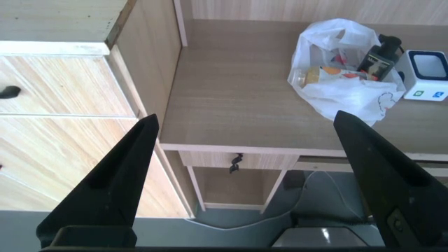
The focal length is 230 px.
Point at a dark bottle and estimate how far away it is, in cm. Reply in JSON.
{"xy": [381, 58], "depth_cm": 51.0}
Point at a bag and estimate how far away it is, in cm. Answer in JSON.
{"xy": [337, 41], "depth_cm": 60.9}
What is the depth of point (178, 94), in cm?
57.4
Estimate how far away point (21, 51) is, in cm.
29.4
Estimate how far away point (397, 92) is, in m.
0.509
